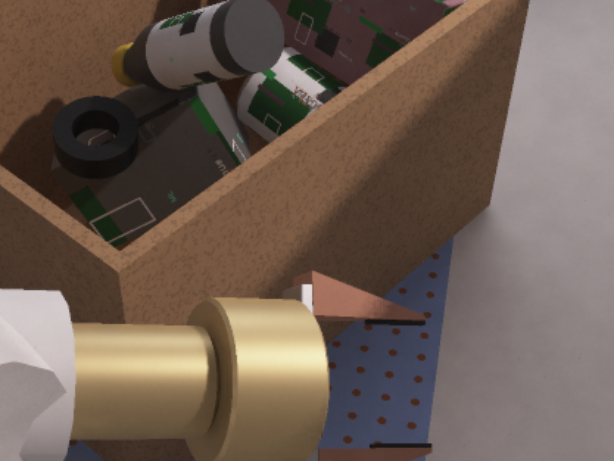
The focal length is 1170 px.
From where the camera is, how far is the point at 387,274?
2.892 ft

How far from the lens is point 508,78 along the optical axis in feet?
2.860

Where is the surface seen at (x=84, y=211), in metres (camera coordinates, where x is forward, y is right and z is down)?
(0.837, -0.160, -0.014)

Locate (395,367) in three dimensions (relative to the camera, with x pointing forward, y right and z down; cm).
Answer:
(84.8, 6.3, 9.8)

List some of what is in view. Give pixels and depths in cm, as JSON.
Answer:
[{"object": "box", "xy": [164, 162], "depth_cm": 82.0}, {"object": "bottle", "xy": [203, 46], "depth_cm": 73.2}]

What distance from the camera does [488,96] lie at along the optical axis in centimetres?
85.9

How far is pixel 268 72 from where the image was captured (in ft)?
2.783

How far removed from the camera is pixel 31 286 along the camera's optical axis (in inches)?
27.66

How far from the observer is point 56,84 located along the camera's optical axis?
87.0cm

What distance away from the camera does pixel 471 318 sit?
88.5 cm

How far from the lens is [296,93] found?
841mm
